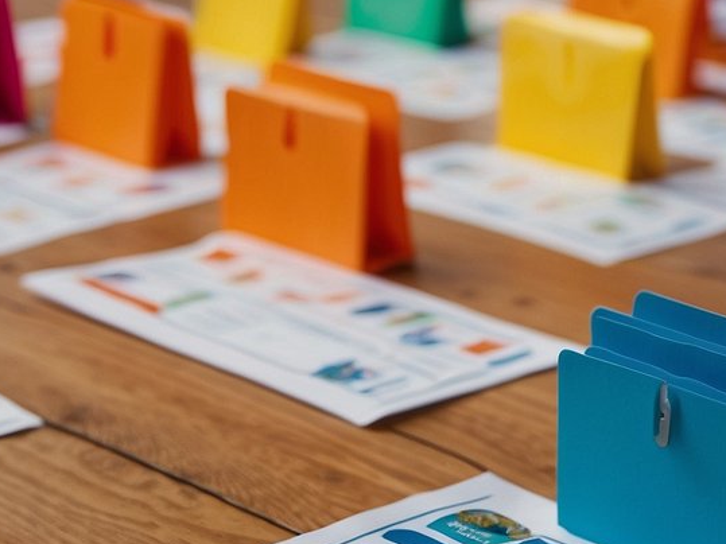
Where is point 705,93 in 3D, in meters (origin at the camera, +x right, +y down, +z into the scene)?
(0.32, -0.17, 1.72)

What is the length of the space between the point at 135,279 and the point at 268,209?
12 cm

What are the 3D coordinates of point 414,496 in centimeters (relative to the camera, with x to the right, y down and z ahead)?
(3, 12, 98)

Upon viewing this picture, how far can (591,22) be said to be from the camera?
150cm

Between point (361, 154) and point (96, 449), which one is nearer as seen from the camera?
point (96, 449)

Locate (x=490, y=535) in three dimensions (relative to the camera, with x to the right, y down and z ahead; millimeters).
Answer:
(65, 134, 929)

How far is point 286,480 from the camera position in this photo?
1.00 metres

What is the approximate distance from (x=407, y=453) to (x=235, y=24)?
2.86 ft

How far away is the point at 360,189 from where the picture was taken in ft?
4.17

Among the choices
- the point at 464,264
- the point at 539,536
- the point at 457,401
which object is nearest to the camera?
the point at 539,536

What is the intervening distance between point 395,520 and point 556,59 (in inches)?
25.0

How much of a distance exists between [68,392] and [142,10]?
0.47 metres

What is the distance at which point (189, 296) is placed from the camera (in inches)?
49.5

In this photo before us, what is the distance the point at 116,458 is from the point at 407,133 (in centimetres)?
64

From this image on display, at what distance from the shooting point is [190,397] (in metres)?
1.11

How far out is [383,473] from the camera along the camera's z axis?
39.6 inches

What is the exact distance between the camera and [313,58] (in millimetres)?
1810

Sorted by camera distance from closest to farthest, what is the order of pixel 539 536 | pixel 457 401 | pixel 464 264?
pixel 539 536 → pixel 457 401 → pixel 464 264

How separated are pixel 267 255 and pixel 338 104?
0.39ft

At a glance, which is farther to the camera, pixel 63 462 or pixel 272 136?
pixel 272 136

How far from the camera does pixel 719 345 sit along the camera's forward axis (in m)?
0.90

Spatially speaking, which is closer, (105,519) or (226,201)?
(105,519)

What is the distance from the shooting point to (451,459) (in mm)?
1022
